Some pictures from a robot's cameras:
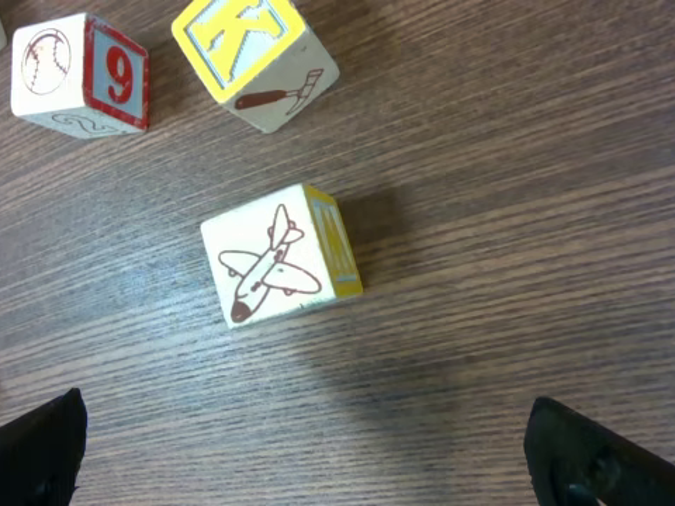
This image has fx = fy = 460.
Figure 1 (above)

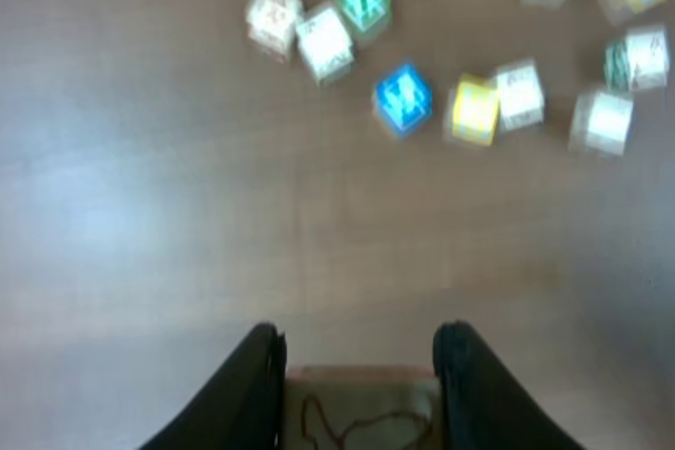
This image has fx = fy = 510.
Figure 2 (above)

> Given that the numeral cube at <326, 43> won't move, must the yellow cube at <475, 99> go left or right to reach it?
left
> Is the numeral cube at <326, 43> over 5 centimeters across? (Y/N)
N.
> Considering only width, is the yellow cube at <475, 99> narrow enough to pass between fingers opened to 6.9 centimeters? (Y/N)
Y.
